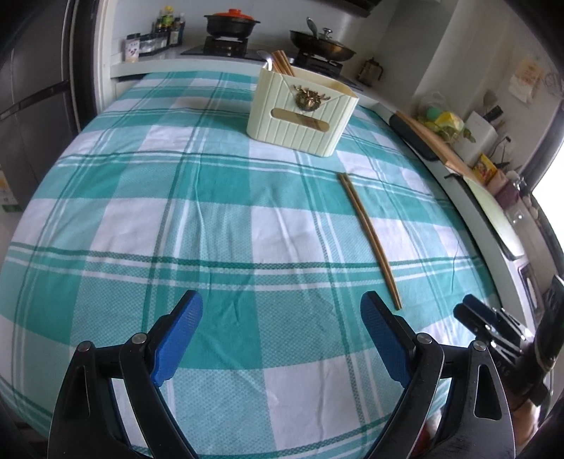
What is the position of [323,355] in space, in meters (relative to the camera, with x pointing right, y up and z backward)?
(0.039, -0.107, -0.168)

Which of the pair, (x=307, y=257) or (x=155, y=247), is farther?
(x=307, y=257)

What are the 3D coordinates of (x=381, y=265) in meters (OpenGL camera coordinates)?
(0.127, -0.040, -0.249)

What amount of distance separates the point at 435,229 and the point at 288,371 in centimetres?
37.1

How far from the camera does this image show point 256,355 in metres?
0.156

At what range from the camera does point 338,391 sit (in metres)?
0.149

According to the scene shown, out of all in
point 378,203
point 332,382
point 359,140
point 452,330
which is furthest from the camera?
point 359,140

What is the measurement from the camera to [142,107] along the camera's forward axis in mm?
344

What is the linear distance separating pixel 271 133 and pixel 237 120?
9.6cm

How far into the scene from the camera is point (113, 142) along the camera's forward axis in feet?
0.850

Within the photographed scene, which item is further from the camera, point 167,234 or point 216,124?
point 216,124

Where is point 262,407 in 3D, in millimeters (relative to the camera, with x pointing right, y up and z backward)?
(-14, -135, -129)

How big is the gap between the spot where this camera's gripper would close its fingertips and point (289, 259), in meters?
0.093

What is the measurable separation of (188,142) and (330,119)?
227 mm

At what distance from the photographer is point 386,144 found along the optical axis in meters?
0.525

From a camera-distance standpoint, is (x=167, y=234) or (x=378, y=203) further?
(x=378, y=203)

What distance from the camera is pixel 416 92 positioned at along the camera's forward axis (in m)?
0.715

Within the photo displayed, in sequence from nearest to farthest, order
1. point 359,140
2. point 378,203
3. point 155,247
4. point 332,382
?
point 332,382 < point 155,247 < point 378,203 < point 359,140

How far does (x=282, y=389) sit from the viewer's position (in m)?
0.142

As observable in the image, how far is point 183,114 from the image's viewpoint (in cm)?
35.0

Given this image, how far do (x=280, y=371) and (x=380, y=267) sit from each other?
173 millimetres

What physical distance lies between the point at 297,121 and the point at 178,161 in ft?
0.628

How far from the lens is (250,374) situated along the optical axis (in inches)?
5.71

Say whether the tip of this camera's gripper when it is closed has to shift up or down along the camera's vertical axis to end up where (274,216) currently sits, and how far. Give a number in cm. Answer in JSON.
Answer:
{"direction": "up", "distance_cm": 5.4}

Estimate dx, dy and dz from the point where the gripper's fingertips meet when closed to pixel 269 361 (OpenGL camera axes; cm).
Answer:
(-0.8, -6.8, -2.5)

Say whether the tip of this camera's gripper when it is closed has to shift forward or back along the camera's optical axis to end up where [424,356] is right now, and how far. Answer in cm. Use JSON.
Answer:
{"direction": "back", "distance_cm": 7.4}

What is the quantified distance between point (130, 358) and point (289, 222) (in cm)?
21.7
